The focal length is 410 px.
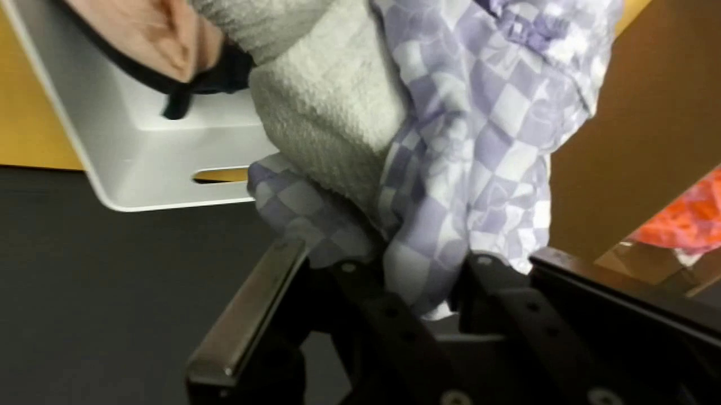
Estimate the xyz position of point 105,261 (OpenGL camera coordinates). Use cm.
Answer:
(-34.9, -7.8, -56.0)

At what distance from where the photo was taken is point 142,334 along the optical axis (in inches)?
20.48

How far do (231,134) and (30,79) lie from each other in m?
0.245

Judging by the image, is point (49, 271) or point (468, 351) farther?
point (49, 271)

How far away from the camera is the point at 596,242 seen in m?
0.498

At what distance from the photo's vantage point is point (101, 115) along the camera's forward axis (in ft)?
1.555

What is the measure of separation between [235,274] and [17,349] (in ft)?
0.829

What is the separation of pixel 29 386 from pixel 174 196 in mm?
258

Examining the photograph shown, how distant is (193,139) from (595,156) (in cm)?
54.2

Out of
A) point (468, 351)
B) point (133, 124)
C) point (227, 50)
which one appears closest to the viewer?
point (468, 351)

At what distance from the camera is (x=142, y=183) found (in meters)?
0.515

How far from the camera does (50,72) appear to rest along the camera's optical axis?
389mm

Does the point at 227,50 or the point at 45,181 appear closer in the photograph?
the point at 227,50

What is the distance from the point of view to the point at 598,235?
0.499 metres

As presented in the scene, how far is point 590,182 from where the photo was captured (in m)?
0.532

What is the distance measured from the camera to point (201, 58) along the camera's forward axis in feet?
1.330

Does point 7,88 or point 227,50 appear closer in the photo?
point 227,50

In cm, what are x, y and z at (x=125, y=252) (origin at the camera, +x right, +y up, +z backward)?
(-32.9, -6.7, -57.4)

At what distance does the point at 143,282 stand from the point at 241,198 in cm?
18.7

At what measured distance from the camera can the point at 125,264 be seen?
56.5 cm

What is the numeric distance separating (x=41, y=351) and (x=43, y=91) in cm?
32.2

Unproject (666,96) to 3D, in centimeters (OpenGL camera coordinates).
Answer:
(35.2, 12.6, -48.1)

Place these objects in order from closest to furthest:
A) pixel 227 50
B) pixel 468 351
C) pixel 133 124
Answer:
pixel 468 351 < pixel 227 50 < pixel 133 124
